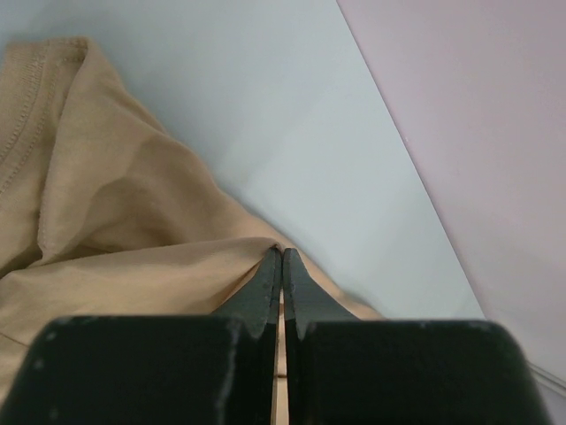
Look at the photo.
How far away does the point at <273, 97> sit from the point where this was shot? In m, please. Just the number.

0.249

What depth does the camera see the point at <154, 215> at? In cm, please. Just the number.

20.6

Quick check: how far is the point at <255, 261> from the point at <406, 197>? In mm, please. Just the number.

275

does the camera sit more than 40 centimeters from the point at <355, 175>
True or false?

false

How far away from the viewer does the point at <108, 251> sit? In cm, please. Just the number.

20.2

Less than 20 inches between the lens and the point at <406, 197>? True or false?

true

